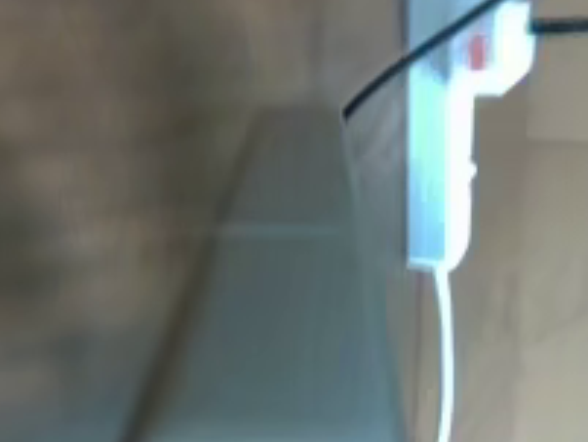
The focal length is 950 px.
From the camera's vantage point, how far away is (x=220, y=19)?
0.988 ft

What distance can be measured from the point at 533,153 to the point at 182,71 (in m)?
0.714

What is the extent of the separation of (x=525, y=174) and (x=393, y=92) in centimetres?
48.7

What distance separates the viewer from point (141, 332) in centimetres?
26.8

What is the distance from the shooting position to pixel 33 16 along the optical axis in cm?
21.2

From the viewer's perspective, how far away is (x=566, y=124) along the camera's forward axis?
92.3 centimetres

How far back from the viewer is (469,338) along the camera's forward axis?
0.721 m

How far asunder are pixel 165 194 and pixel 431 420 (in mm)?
373

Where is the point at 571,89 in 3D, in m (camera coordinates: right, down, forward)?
(0.262, -0.125, 0.912)

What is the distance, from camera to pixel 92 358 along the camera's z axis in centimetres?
24.4

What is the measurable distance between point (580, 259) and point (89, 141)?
786 mm

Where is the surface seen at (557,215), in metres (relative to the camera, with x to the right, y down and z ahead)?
(0.258, -0.006, 0.947)

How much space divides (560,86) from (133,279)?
0.735m

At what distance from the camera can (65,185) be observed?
22.9 centimetres

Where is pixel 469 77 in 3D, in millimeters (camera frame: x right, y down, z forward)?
(89, -73, 490)

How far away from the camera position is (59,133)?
0.739 ft

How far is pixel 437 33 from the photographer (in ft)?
1.605
